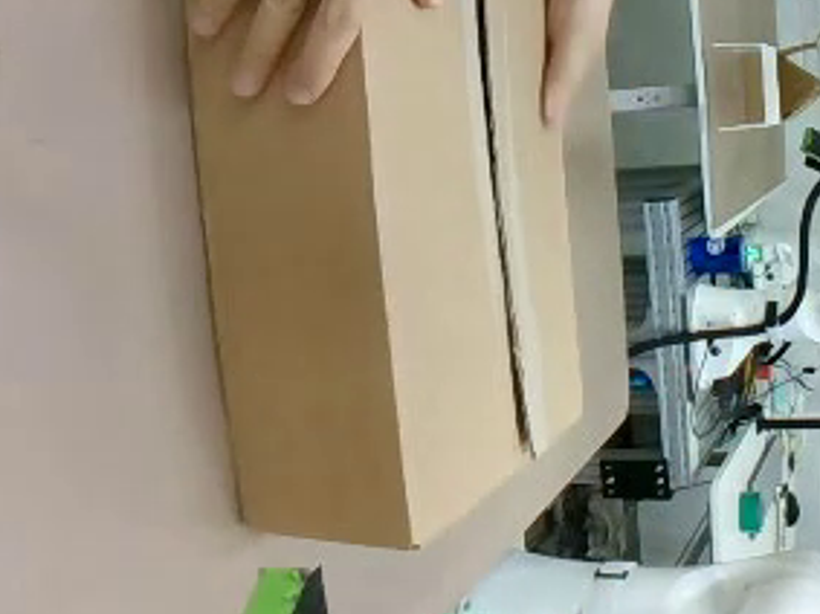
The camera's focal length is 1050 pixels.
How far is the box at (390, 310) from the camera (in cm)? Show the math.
True size ≈ 25.5 cm
Edge pixels: (369, 8), (408, 545)
Size in the image = √((408 - 369)² + (545 - 8)²) = 538 px
Distance from the camera = focal length · true size / size in the image = 1050 · 25.5 / 538 = 49.8 cm
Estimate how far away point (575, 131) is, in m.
1.01
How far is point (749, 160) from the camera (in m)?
2.42
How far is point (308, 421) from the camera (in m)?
0.50
